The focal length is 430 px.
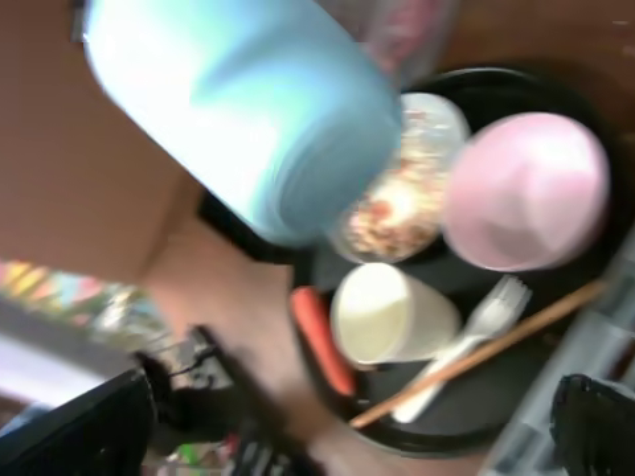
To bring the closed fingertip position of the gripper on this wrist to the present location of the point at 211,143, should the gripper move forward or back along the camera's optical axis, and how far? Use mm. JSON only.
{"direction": "forward", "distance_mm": 29}

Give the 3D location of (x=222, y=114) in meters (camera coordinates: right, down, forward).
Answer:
(-0.026, -0.034, 0.120)

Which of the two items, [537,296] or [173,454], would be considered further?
[173,454]

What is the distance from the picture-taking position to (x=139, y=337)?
2.557 m

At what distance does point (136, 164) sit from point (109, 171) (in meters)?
0.050

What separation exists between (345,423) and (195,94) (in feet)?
1.168

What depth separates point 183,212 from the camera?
906mm

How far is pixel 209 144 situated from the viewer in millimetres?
124

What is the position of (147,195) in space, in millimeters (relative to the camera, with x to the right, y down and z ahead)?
(-341, -87, 898)

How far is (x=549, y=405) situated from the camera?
201 mm

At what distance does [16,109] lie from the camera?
73.1 cm

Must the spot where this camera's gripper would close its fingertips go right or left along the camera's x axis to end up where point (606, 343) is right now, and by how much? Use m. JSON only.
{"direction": "right", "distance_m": 0.145}

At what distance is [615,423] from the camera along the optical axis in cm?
7.0

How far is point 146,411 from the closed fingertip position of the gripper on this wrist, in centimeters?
4.5

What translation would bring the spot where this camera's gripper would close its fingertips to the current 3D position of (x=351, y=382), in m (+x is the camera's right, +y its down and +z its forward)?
(0.025, 0.106, 0.322)

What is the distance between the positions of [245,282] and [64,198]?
0.425 m

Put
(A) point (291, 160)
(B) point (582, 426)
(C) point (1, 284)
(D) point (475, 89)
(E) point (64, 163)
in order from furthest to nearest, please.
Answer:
(C) point (1, 284) > (E) point (64, 163) > (D) point (475, 89) > (A) point (291, 160) > (B) point (582, 426)

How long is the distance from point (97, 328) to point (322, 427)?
7.798 ft

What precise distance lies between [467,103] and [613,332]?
272mm

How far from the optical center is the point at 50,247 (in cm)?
85.9

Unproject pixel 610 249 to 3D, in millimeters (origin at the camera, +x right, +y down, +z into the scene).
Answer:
(205, 8, 282)

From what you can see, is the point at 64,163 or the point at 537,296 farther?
the point at 64,163

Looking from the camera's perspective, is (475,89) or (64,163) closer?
(475,89)

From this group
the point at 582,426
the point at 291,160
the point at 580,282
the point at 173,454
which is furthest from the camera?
the point at 173,454

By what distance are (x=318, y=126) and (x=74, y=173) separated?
2.714 ft

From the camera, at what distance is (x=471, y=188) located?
1.130 feet

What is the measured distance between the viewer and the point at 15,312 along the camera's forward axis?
1.218 feet
